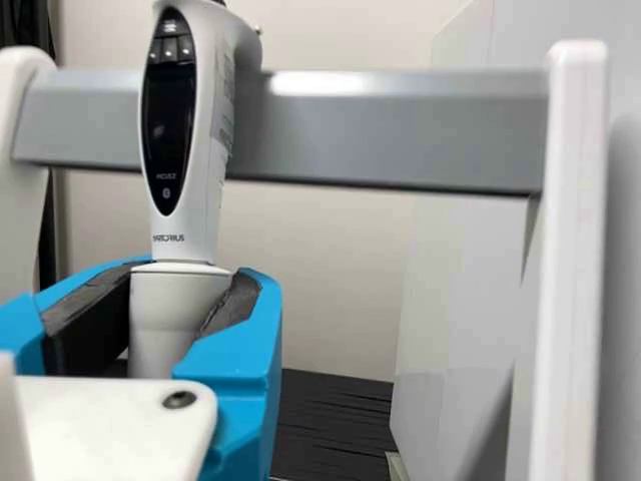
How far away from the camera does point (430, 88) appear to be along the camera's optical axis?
15.8 cm

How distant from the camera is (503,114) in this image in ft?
0.512

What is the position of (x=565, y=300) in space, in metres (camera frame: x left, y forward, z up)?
(-0.083, 0.151, -0.023)

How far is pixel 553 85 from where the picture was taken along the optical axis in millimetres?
156

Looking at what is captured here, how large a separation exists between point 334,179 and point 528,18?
0.614 ft

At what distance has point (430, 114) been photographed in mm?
158

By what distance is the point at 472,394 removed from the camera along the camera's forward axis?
0.936 feet

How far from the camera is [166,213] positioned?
0.388 feet

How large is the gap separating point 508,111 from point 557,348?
0.279 ft

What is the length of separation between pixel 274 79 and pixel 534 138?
0.311 ft

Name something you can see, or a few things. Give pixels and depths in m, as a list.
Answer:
- pipette (185,150): 0.116 m

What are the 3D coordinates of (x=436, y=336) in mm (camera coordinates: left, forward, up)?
(-94, 371, -88)

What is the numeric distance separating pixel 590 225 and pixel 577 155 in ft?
0.082

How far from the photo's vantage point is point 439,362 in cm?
35.6

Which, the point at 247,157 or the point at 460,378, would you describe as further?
the point at 460,378

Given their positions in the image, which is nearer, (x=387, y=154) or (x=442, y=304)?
(x=387, y=154)

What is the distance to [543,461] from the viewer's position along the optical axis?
15.0cm
